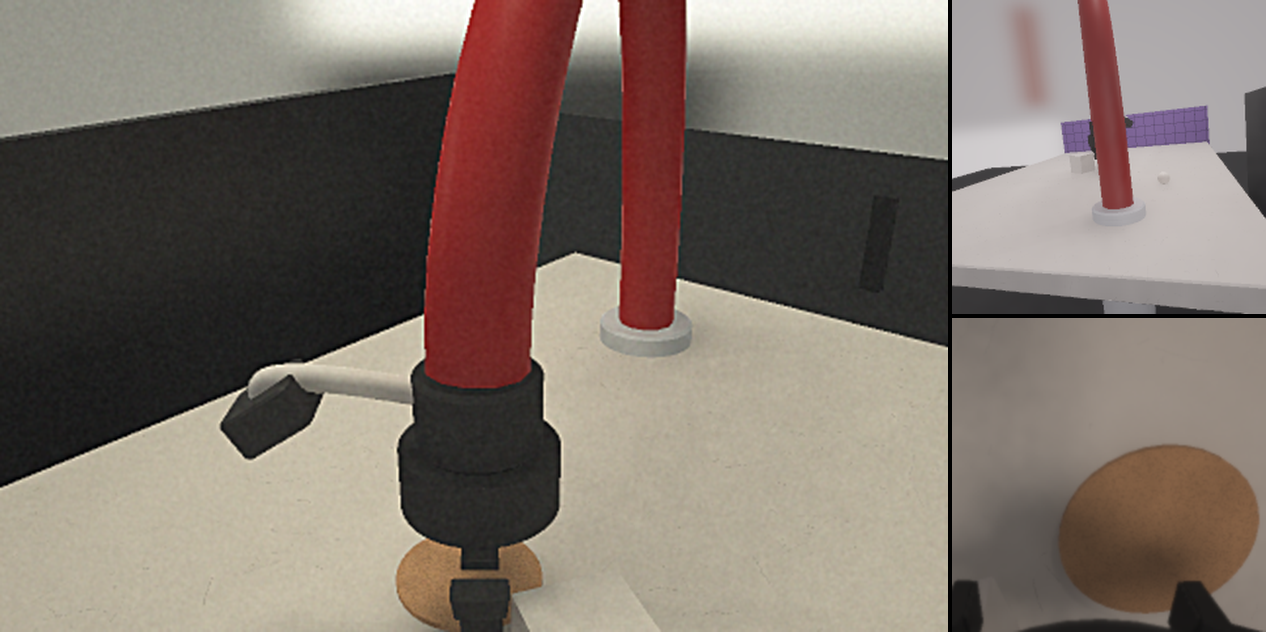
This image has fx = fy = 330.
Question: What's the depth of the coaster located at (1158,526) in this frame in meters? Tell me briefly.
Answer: It's about 0.156 m away.

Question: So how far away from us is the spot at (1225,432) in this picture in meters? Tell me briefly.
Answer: 0.148 m.

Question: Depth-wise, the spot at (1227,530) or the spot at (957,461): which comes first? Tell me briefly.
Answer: The spot at (957,461) is closest.

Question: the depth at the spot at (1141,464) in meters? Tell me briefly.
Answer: The camera is 0.143 m from the spot at (1141,464).

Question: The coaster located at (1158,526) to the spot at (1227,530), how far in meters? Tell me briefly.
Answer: It's about 0.031 m.

